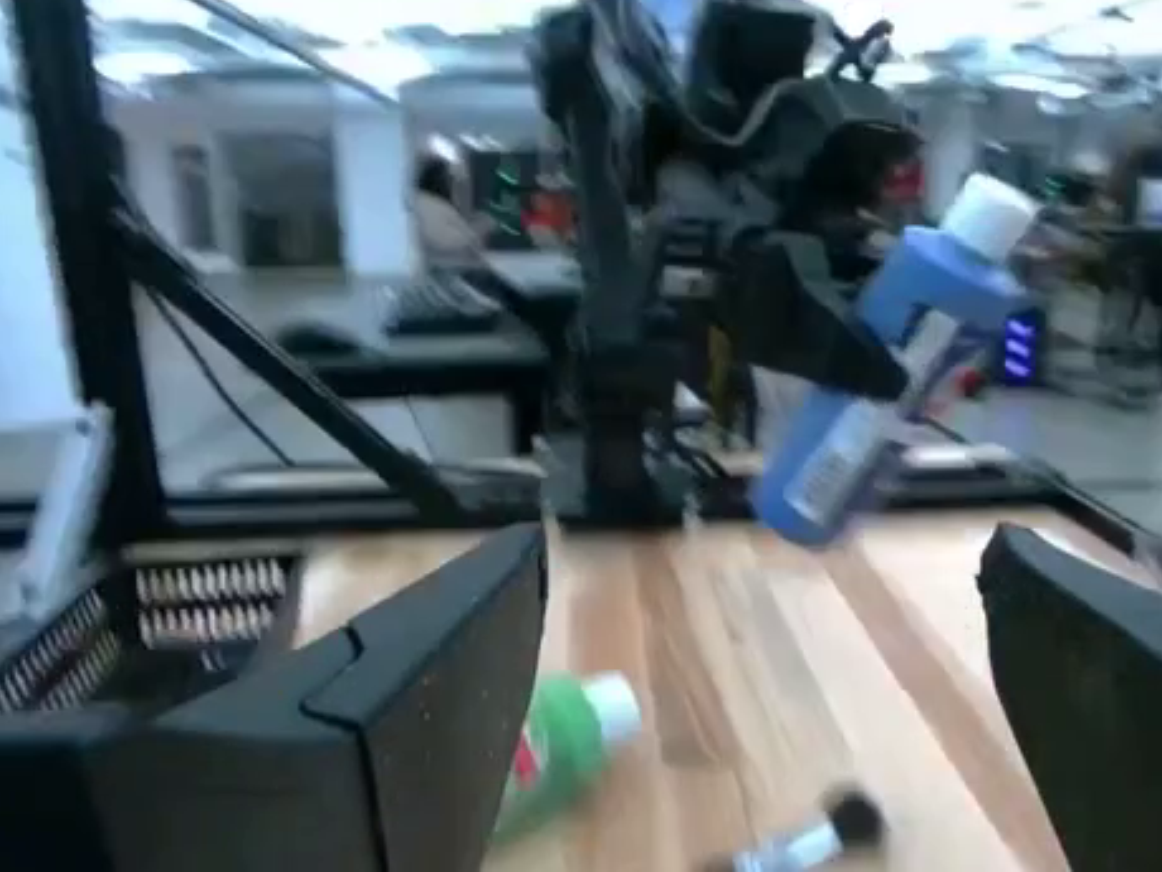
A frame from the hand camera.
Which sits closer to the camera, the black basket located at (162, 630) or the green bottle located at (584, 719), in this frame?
The green bottle
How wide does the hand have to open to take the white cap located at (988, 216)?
2.6 cm
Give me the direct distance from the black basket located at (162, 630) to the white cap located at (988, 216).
47.2 cm
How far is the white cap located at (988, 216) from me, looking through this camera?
28.9 cm
